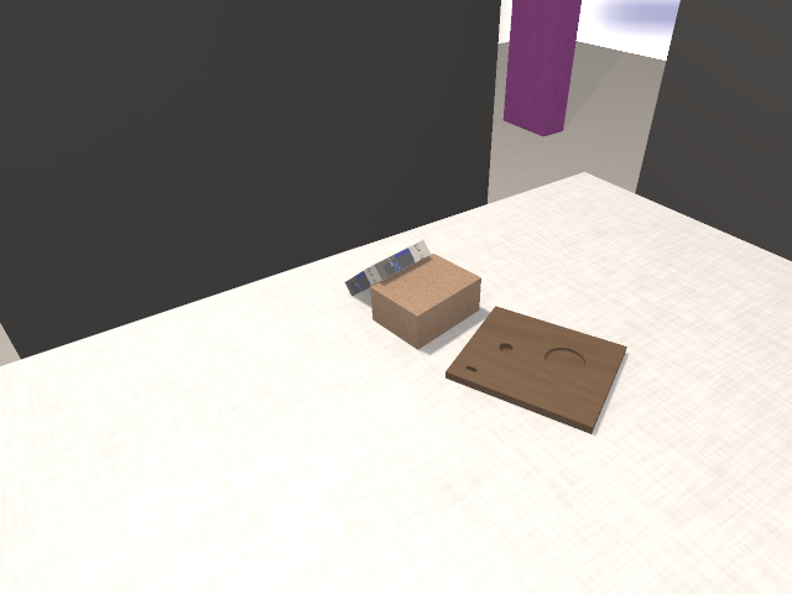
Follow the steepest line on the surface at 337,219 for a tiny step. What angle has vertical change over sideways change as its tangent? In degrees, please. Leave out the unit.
90
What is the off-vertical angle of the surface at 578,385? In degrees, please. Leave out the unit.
90
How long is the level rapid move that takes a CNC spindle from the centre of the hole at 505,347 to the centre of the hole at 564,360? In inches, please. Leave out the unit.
2
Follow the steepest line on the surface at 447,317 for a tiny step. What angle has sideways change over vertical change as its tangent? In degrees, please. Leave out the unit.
0
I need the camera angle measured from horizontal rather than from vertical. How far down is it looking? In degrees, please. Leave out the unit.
36
